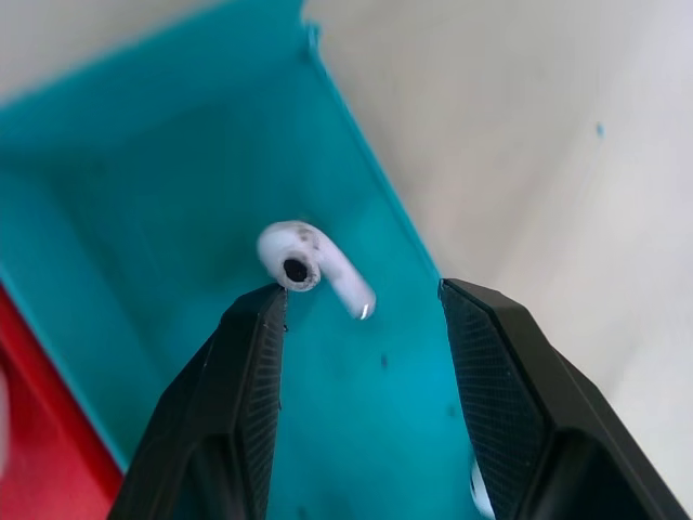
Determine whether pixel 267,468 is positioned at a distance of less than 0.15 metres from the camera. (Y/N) Y
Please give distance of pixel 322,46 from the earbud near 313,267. 0.065 metres
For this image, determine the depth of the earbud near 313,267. 0.104 metres
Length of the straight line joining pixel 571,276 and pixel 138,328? 0.132 metres
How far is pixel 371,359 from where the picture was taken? 0.108 metres
